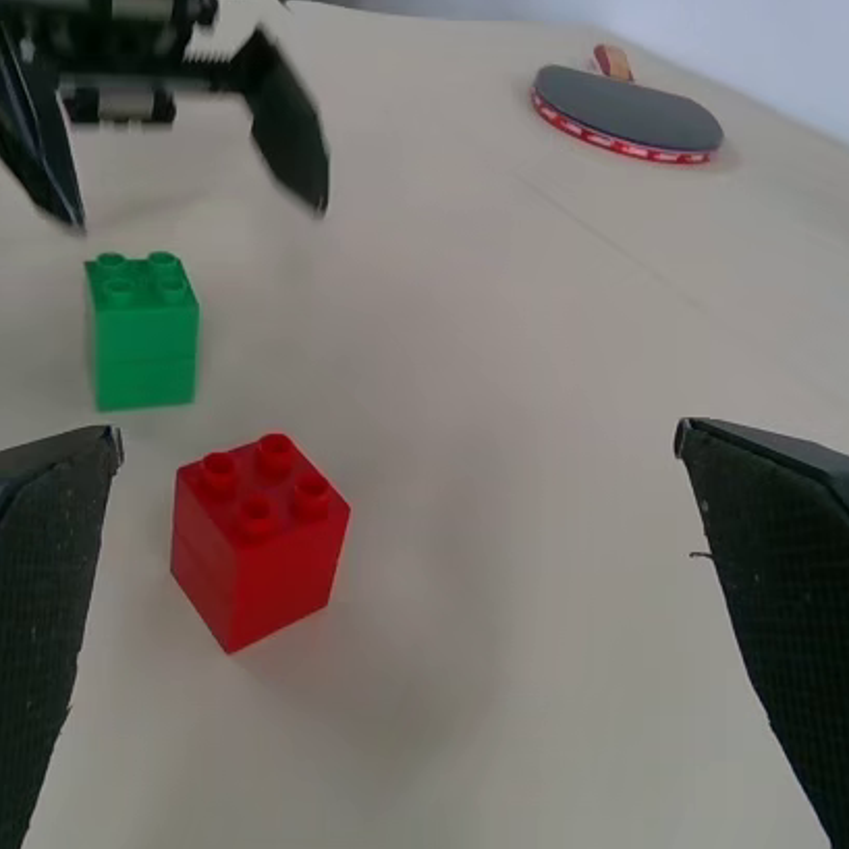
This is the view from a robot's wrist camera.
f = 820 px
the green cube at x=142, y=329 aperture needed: 3 centimetres
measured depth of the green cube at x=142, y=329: 24 centimetres
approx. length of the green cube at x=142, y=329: 5 centimetres
